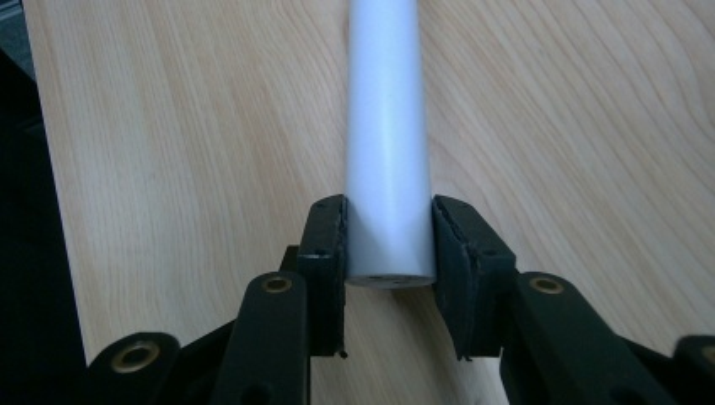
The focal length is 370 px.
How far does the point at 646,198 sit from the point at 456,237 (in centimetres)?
8.6

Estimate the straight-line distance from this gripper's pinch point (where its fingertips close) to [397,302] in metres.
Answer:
0.027

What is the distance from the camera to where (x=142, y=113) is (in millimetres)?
145

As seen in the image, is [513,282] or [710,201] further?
[710,201]

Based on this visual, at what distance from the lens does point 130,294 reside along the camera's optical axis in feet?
0.408

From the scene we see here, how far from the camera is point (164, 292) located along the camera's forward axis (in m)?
0.124

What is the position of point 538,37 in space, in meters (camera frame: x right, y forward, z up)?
(0.071, 0.141, 0.064)

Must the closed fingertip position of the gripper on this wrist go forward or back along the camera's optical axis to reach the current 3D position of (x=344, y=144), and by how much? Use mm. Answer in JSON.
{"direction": "forward", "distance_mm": 22}

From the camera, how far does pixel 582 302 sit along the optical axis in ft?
0.208

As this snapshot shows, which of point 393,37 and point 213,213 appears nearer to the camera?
point 393,37

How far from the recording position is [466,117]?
0.134m

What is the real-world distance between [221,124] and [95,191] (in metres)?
0.053

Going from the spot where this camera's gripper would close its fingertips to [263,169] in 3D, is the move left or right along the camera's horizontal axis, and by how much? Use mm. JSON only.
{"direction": "left", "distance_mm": 43}

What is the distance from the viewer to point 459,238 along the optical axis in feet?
0.260

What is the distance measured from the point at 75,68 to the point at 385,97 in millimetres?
142

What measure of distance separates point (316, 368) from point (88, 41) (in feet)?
0.541

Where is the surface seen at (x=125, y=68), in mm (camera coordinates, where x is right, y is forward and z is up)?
(-96, 152, 56)

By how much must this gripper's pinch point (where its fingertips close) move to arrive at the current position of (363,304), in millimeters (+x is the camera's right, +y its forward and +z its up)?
(-7, 6, -26)

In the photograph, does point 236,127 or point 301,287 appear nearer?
point 301,287

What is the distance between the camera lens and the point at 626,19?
141 millimetres

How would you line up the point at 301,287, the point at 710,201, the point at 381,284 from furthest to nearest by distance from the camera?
the point at 710,201
the point at 381,284
the point at 301,287

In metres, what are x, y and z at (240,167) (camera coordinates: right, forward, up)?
(-0.043, 0.135, 0.013)

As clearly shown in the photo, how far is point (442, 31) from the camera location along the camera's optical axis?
0.477 feet

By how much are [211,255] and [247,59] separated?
8.0cm

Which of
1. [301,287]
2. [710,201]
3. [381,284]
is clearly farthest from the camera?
[710,201]

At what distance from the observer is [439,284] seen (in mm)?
90

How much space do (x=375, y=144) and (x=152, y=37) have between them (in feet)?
0.408
